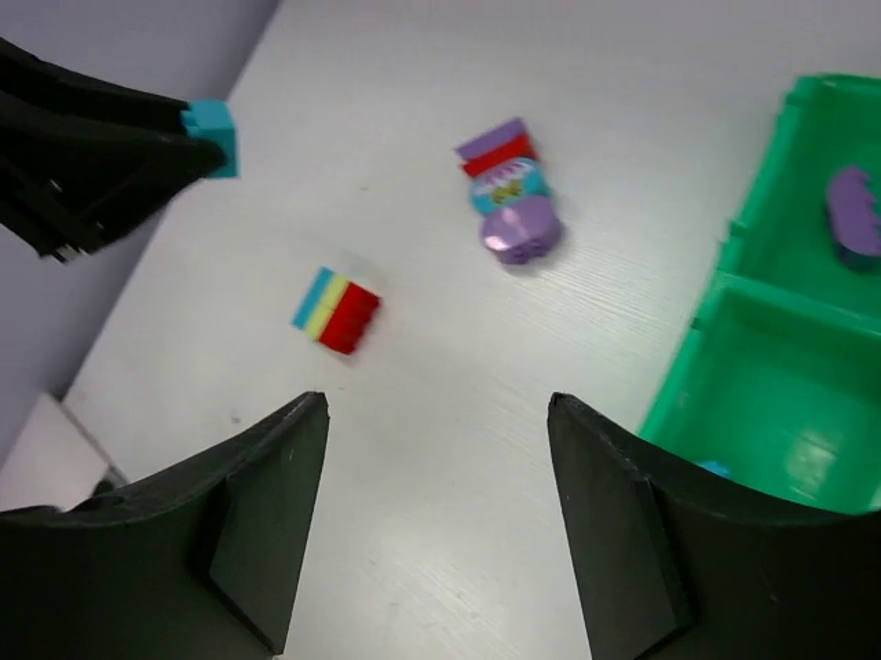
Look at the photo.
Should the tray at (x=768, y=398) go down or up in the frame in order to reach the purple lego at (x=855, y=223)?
up
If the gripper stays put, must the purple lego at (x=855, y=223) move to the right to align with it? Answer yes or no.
no
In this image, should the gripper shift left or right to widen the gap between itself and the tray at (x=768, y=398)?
left
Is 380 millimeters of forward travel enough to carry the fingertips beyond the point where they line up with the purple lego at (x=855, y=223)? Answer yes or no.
yes
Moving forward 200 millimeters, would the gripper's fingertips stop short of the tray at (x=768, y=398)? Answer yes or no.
no
